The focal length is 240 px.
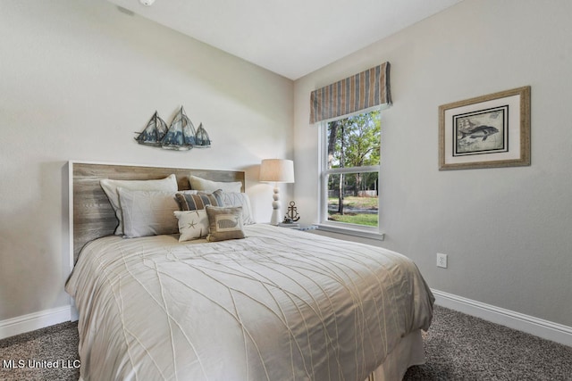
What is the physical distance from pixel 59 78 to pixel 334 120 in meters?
2.67

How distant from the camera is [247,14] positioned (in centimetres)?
221

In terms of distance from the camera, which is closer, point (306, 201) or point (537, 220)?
point (537, 220)

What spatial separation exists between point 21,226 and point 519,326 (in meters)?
3.67

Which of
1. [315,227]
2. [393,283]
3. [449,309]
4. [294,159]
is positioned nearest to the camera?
[393,283]

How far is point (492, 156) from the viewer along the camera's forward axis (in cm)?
194

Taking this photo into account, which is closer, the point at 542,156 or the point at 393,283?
the point at 393,283

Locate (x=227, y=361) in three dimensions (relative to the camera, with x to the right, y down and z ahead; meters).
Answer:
(-0.14, 0.42, 0.60)

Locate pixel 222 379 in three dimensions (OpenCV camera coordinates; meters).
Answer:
(-0.15, 0.44, 0.56)

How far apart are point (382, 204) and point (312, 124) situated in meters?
1.42

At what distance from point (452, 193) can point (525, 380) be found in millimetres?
1305

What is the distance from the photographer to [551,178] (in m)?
1.69

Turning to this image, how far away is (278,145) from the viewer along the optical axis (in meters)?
3.39

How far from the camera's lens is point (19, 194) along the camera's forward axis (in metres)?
1.72

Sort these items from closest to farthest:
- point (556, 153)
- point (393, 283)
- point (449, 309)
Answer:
1. point (393, 283)
2. point (556, 153)
3. point (449, 309)

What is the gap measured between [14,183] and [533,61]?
3765 millimetres

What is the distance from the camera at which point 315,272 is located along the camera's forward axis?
1.05 metres

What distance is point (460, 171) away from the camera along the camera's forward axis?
82.4 inches

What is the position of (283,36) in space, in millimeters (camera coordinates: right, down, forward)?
(-23, -1590, 2518)

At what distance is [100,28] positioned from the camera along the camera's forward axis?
201 cm

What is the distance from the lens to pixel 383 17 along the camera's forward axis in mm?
2240

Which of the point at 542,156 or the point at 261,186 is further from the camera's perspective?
the point at 261,186

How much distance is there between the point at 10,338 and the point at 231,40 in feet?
9.99
